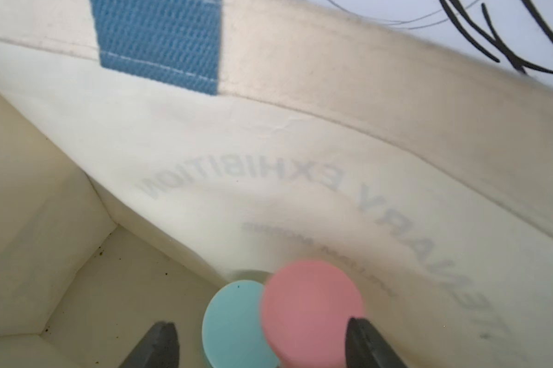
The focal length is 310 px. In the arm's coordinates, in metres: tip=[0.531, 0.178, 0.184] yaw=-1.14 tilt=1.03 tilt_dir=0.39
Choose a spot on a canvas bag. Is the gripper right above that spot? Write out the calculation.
Canvas bag: at (305, 150)
Spot straight below the gripper: (252, 348)
Offset right in the picture ~ 0.014 m
Offset up in the picture ~ 0.056 m
Picture right, in the arm's axes = (cos(yaw), sin(yaw)) = (cos(-1.14), sin(-1.14)) = (0.418, -0.909)
Picture up, in the arm's axes = (-sin(yaw), cos(yaw)) = (0.909, 0.418)
Move = offset right * picture right + offset up * picture up = 0.014 * (0.418, -0.909) + 0.056 * (0.909, 0.418) = (0.057, 0.011) m
New position = tip + move = (0.531, 0.178) + (0.057, 0.011) = (0.588, 0.189) m
Length of the move = sqrt(0.057**2 + 0.011**2) = 0.058 m
Lined up (within 0.02 m)? 0.058 >= 0.02, so no
